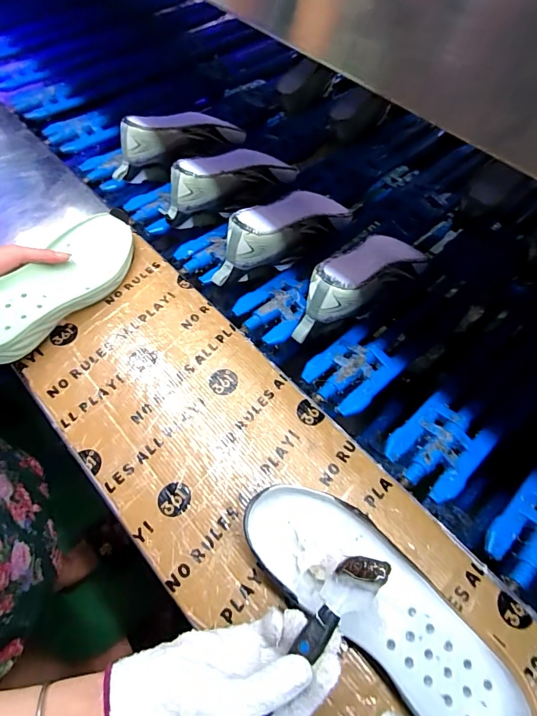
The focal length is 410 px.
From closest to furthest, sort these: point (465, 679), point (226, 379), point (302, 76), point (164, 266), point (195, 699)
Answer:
point (195, 699) → point (465, 679) → point (226, 379) → point (164, 266) → point (302, 76)

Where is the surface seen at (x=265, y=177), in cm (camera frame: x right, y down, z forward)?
(-0.4, -29.1, 66.1)

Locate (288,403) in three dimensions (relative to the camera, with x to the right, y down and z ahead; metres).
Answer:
(0.023, 0.052, 0.472)

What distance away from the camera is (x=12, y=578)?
1.664 feet

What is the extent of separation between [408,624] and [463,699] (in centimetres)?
6.1

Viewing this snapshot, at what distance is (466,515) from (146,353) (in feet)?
1.753

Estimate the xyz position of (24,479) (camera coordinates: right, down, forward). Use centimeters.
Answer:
(-37.1, 18.5, 62.3)

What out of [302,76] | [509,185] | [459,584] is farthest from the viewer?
[302,76]

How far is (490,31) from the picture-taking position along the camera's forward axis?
193 millimetres

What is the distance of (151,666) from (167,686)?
0.069ft

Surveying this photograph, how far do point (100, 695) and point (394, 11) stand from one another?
475 mm

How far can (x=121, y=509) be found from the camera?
1.353ft

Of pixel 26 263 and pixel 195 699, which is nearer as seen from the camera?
pixel 195 699

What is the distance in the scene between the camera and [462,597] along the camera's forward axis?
0.378 meters

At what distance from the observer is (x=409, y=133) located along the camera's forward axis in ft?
2.730

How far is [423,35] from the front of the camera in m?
0.214

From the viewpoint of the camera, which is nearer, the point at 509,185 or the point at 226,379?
the point at 226,379

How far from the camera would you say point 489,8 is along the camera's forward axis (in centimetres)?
18.8

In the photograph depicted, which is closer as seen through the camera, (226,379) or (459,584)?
(459,584)

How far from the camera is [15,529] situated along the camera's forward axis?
53.0 cm

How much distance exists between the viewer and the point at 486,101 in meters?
0.210

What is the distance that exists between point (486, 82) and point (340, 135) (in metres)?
0.630

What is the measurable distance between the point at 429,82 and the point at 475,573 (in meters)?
0.406
